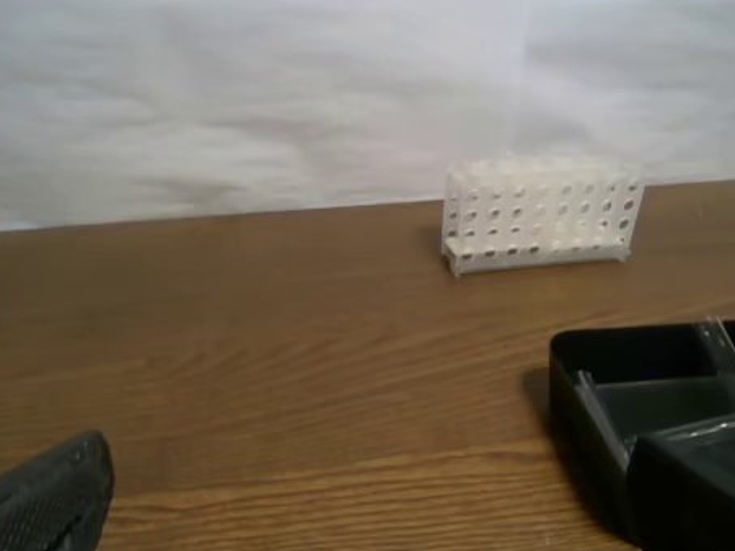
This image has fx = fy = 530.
### From the camera, how far is the white backdrop near x=181, y=88, in cm? Number only.
54.6

### From the camera, how far is point x=160, y=2, in cm? Number only.
50.2

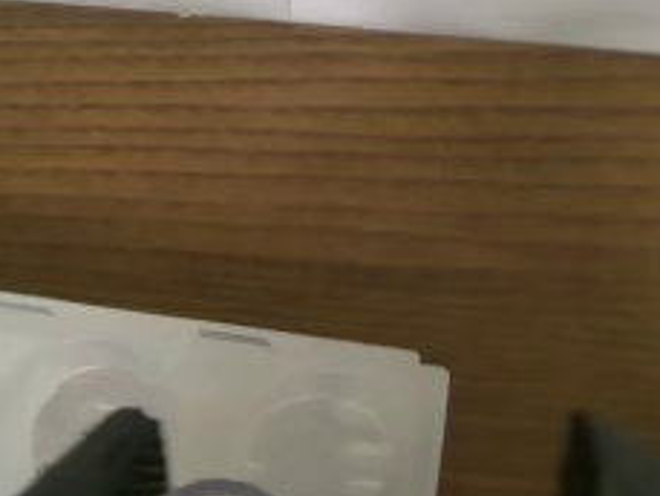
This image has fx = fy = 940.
### From the camera, how far is point x=462, y=200, in cm? Number only.
25.0

### From the camera, how far is point x=462, y=269, in cm? Number only.
24.0

